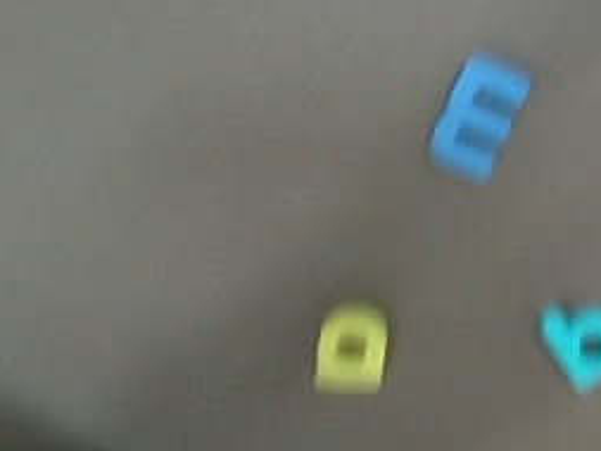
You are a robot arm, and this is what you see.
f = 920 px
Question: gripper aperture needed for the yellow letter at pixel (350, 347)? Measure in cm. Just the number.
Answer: 2.6

